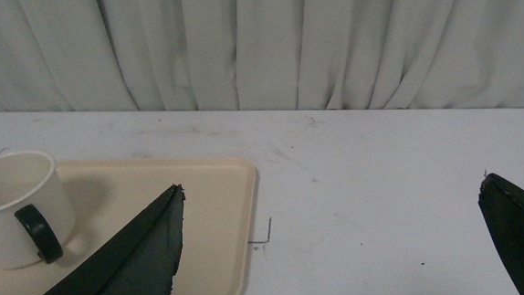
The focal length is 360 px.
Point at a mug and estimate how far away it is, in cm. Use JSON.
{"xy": [35, 215], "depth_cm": 33.7}
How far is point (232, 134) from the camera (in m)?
0.574
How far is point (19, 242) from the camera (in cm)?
35.0
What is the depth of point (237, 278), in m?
0.357
